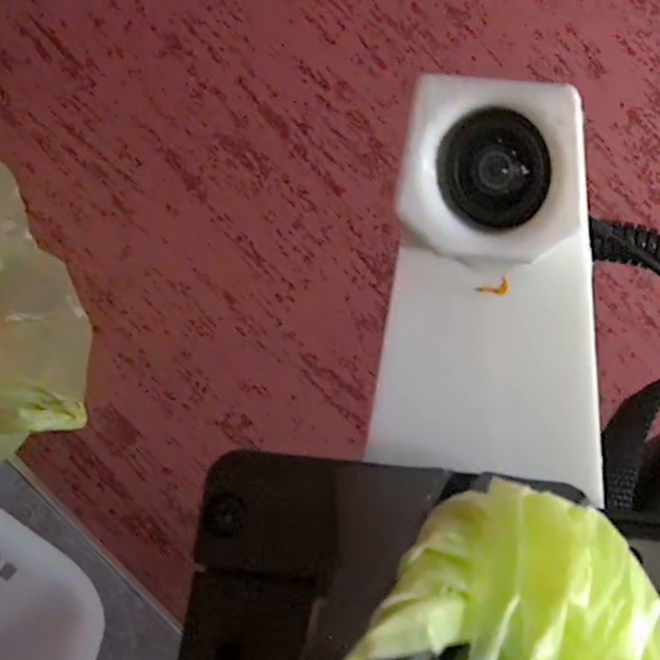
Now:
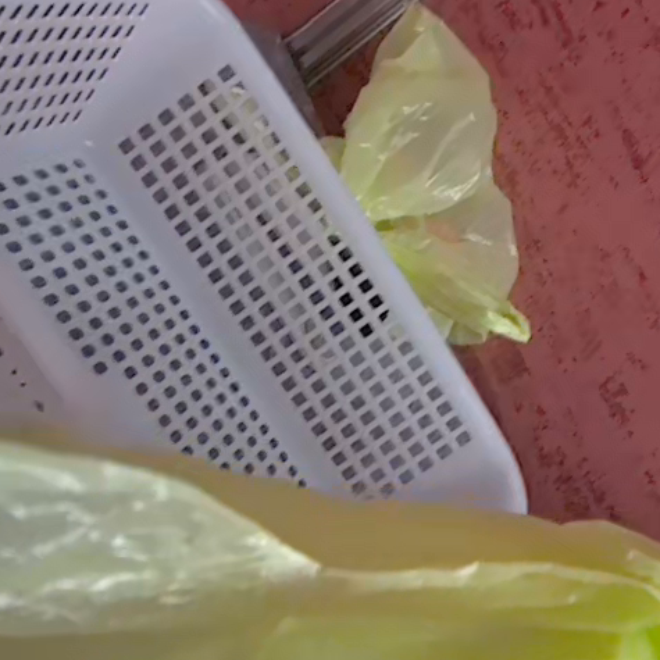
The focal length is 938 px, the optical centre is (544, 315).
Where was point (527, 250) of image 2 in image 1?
[98, 307]
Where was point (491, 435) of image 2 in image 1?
[43, 555]
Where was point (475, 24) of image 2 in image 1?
out of view
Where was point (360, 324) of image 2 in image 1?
out of view
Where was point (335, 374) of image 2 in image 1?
out of view
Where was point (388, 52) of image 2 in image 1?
out of view
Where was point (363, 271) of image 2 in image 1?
out of view
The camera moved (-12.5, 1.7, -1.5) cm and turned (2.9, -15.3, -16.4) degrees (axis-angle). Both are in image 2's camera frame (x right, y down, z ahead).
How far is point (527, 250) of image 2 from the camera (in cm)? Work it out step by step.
Match in image 1: (98, 307)
Lens distortion: small
Without the rotation = (98, 307) rotated by (-2.9, 15.3, 16.4) degrees = (386, 272)
Disparity in x = 386 - 527 = -141 px
Pixels from centre = 386 - 544 = -158 px
Depth = (focal length · move right - pixels from centre · move ahead) / disparity = (938 · (-12.5) - (-158) · (-1.5)) / (-141) = (-11725 - 237) / (-141) = -11962 / (-141) = 84.8 cm
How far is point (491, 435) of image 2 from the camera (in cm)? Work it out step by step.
Match in image 1: (43, 555)
Lens distortion: small, but non-square pixels can throw off triangulation
Depth by eye ≈ 57.1 cm
